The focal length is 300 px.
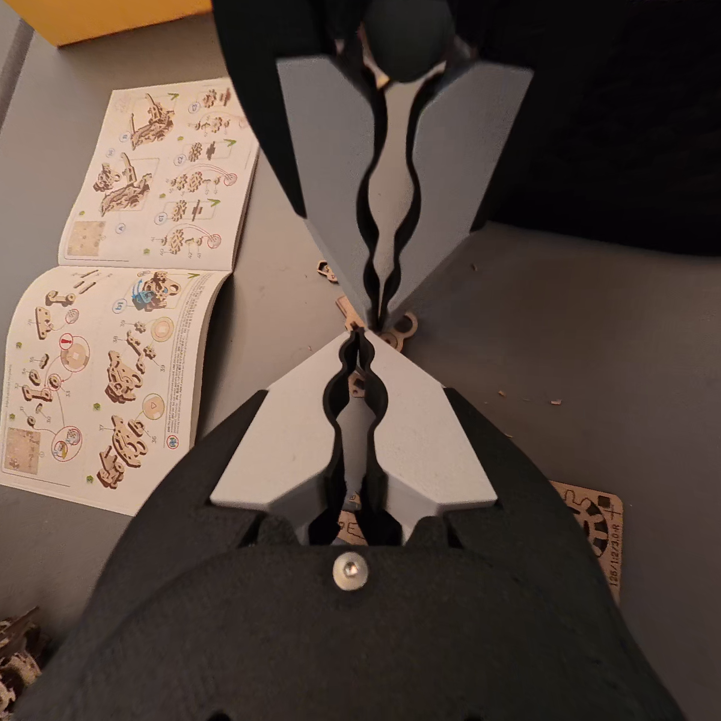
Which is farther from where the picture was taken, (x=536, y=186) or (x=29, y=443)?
(x=29, y=443)

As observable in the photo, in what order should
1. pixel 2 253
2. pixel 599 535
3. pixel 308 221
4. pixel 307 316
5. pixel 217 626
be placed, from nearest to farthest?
pixel 217 626
pixel 308 221
pixel 599 535
pixel 307 316
pixel 2 253

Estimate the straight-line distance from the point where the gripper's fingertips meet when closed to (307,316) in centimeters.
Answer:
4.1

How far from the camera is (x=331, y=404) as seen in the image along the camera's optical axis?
99mm

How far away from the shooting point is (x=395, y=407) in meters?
0.089

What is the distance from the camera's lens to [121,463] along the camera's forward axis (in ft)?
0.579

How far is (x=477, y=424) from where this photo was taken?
8.3cm

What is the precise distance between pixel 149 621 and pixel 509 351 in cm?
15.7

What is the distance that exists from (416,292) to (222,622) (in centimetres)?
11.4

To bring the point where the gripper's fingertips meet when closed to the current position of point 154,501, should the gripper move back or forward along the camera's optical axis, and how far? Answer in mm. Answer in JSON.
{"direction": "back", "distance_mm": 88}

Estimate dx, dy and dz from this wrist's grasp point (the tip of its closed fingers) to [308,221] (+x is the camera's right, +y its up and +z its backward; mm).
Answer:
(-18, 35, 46)

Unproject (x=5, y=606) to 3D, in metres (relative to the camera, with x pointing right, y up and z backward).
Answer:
(-0.208, -0.144, -0.177)

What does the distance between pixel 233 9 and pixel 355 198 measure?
0.048 meters

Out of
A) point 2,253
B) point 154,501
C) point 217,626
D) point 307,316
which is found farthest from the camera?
point 2,253

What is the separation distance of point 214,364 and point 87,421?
0.274 ft

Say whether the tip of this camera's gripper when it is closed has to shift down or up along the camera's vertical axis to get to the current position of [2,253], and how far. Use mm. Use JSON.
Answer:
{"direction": "up", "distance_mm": 68}

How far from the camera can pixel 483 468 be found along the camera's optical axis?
2.79 inches

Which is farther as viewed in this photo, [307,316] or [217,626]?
[307,316]

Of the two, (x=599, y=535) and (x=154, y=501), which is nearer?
(x=154, y=501)

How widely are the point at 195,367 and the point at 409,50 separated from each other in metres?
0.163

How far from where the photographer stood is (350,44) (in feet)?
0.264

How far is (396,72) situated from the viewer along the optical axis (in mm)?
93

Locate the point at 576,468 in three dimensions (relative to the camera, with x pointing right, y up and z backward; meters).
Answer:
(0.098, -0.049, -0.137)

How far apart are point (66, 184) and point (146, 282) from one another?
13.5cm

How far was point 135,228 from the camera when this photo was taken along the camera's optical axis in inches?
8.26

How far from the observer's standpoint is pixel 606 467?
13.5 centimetres

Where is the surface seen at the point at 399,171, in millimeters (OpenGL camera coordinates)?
(24, 115, -184)
